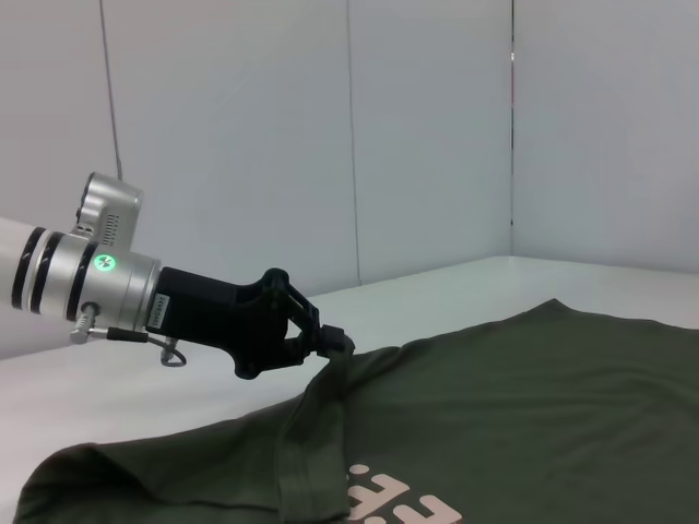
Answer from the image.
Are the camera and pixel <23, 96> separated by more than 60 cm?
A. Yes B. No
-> A
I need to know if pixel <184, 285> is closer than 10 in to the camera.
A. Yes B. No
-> B
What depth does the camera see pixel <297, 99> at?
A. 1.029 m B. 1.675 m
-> A
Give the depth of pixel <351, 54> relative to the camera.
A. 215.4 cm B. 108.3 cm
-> B
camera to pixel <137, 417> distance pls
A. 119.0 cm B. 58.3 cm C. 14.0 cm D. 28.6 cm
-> B
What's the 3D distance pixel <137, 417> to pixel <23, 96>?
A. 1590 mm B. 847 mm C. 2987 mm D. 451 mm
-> D
